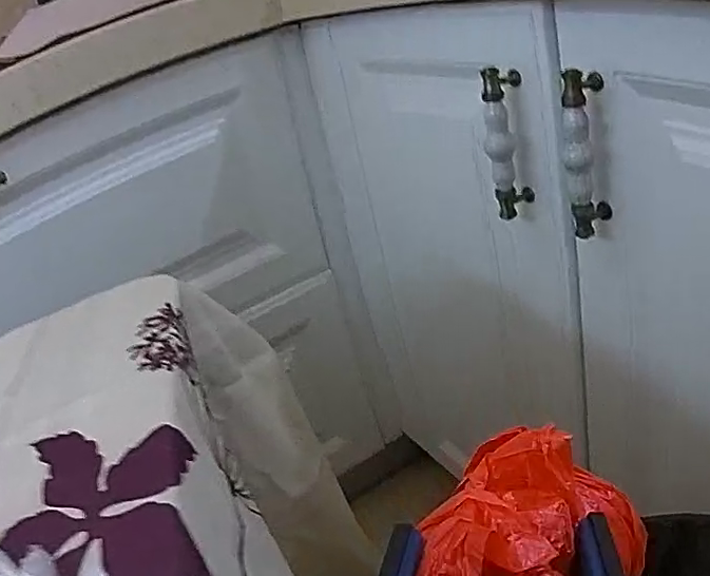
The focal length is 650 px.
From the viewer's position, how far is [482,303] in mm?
626

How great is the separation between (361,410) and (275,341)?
19.4 centimetres

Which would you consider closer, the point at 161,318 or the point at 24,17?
the point at 161,318

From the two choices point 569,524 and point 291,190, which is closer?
point 569,524

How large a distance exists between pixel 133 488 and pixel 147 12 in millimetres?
558

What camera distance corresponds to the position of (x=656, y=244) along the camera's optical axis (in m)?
0.398

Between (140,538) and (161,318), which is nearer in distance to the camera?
(140,538)

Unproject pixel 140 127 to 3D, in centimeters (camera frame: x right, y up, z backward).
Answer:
(-24.1, 18.0, -67.7)

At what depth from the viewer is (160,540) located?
20.2cm

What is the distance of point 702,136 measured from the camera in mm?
331

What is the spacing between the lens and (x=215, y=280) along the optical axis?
780 millimetres

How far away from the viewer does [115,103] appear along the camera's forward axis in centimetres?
65.3

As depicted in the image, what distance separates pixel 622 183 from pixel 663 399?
0.564 ft

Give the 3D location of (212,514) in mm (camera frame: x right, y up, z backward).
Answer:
(-61, -90, -251)

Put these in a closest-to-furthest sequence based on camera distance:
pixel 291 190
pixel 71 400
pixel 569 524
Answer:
pixel 569 524 → pixel 71 400 → pixel 291 190

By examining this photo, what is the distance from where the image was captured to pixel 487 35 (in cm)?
45.5

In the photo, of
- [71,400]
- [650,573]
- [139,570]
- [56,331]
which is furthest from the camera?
[56,331]

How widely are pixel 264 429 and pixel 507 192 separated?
257 mm

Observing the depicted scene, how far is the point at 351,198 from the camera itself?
2.608 feet

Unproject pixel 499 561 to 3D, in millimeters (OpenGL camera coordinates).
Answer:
(23, -44, -97)

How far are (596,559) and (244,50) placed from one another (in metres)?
0.710

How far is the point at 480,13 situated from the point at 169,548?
41.3 centimetres

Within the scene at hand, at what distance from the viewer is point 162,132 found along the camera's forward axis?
0.691 metres
